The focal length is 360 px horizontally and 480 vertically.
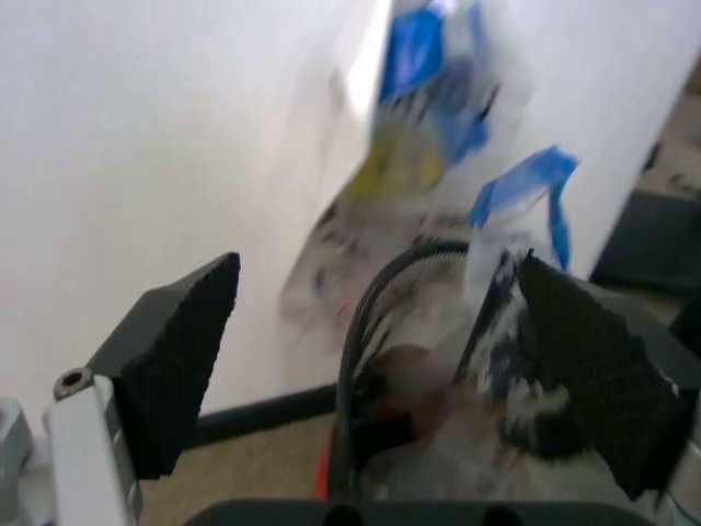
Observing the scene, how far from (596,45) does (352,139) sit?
0.377m

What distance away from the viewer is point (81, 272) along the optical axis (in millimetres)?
373

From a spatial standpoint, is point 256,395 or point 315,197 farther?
point 256,395

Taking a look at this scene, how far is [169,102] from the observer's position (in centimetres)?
32.9

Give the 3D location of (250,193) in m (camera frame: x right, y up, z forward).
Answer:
(-0.112, 0.059, 0.397)

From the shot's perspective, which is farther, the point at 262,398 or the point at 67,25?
the point at 262,398

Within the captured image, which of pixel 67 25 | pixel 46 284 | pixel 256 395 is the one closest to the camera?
pixel 67 25

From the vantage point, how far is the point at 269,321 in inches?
19.26

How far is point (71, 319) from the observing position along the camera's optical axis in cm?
39.3

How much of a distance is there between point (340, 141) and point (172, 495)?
1.439 feet

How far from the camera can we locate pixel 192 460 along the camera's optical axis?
532mm

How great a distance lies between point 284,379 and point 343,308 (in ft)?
0.579

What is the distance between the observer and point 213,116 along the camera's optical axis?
348mm

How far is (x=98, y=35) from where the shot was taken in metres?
0.290

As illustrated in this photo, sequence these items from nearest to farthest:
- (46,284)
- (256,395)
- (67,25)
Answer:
(67,25), (46,284), (256,395)

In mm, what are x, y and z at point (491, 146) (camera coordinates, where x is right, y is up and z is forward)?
(162, 102, 412)

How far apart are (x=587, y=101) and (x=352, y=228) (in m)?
0.376

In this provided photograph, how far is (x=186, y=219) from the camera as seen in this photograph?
0.385m

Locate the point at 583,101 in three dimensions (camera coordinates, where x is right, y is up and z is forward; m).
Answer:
(0.328, 0.172, 0.502)

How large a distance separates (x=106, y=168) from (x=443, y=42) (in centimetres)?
33.0

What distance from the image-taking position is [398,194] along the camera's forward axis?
1.394ft

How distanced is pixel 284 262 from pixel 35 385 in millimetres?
310
